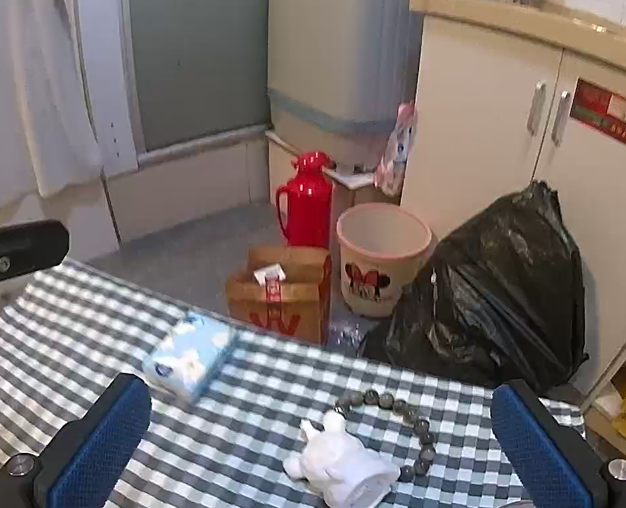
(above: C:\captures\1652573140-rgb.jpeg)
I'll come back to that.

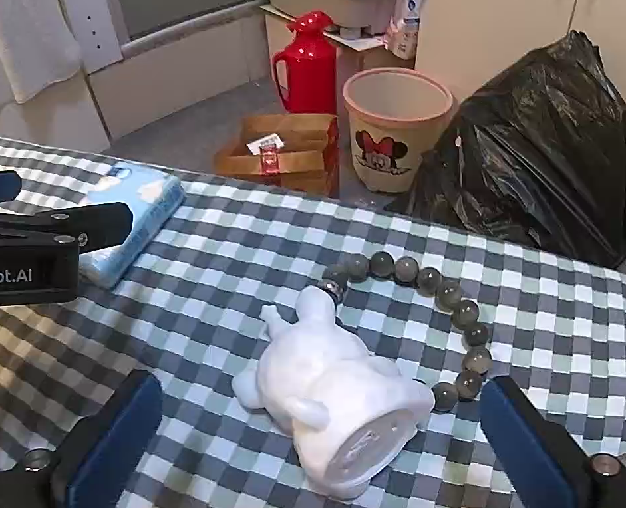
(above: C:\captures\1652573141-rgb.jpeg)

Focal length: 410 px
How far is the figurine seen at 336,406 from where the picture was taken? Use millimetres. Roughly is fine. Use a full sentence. Measured from the camera, the figurine seen at 336,406 is 115 mm away.
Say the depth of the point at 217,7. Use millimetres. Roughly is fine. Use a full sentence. From the viewpoint of this photo, the point at 217,7 is 1099 mm away.
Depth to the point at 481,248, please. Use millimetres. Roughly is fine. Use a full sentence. The photo places the point at 481,248 at a depth of 199 mm.
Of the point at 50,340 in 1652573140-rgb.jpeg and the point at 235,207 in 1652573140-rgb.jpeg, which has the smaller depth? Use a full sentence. Between the point at 50,340 in 1652573140-rgb.jpeg and the point at 235,207 in 1652573140-rgb.jpeg, the one closer to the camera is the point at 50,340 in 1652573140-rgb.jpeg.
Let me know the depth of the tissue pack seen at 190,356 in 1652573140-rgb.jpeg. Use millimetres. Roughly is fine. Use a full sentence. The distance from the camera to the tissue pack seen at 190,356 in 1652573140-rgb.jpeg is 316 mm.
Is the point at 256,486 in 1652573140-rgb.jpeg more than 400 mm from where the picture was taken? No
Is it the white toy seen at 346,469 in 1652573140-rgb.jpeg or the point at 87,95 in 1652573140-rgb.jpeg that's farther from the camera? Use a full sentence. Of the white toy seen at 346,469 in 1652573140-rgb.jpeg and the point at 87,95 in 1652573140-rgb.jpeg, the one farther from the camera is the point at 87,95 in 1652573140-rgb.jpeg.
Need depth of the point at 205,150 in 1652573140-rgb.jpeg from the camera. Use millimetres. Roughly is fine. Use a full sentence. The z-distance from the camera to the point at 205,150 in 1652573140-rgb.jpeg is 1348 mm.
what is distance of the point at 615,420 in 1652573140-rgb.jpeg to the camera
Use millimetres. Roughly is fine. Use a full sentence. The point at 615,420 in 1652573140-rgb.jpeg lies at roughly 670 mm from the camera.
